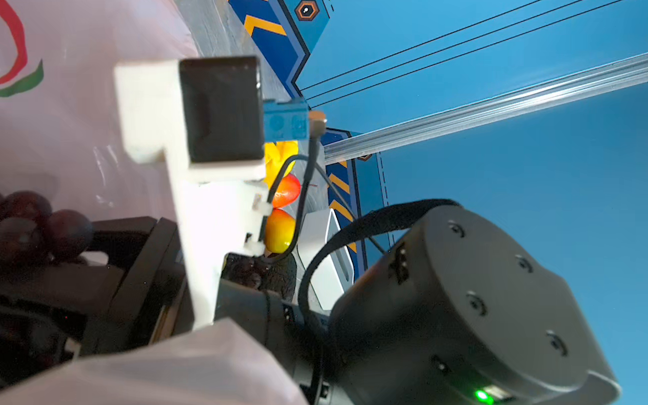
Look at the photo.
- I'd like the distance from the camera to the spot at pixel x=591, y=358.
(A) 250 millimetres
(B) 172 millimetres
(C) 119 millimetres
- C
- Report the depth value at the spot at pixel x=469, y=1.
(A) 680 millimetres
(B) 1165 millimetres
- A
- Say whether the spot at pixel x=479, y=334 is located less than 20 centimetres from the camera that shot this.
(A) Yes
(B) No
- A
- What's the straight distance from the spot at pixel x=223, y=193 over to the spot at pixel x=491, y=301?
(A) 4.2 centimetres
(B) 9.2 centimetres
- B
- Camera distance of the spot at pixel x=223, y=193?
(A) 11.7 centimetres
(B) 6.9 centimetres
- A
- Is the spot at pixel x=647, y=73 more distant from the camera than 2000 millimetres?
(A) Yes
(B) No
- B
